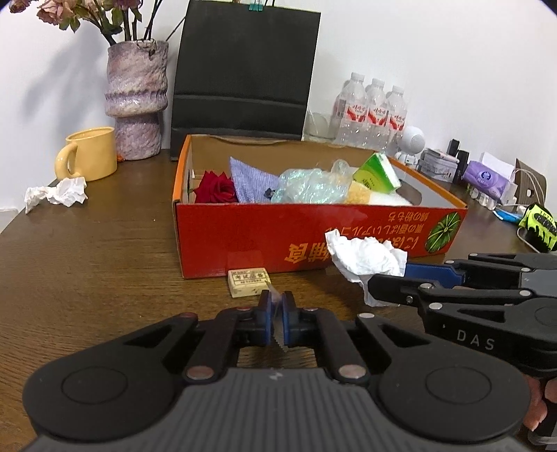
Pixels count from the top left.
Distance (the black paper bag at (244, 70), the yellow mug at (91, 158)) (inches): 12.3
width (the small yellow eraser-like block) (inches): 1.3
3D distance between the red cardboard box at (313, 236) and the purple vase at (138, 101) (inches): 16.2
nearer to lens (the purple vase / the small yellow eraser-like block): small yellow eraser-like block
